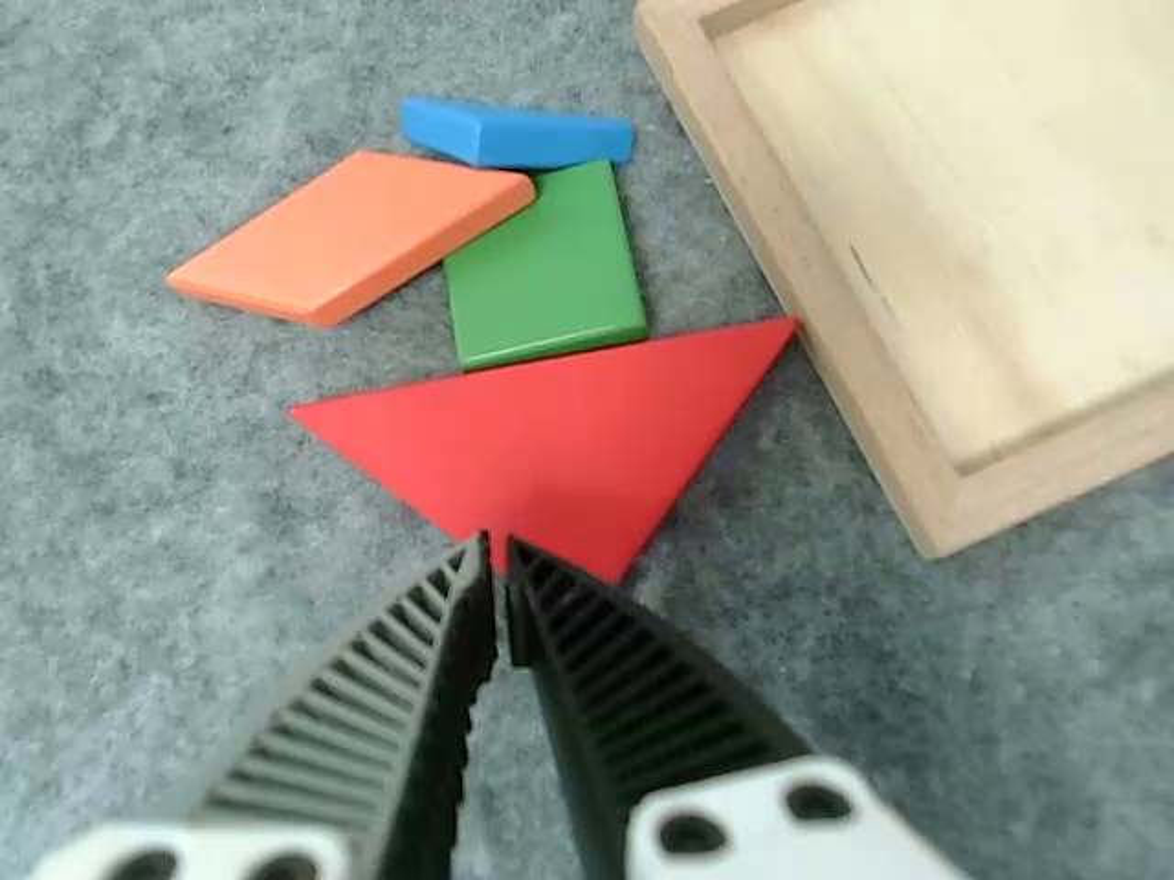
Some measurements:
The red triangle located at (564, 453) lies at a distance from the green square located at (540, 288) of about 3.4 cm.
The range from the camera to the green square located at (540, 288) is 16.0 cm.
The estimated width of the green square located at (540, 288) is 3.6 cm.
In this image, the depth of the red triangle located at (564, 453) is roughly 14.9 cm.
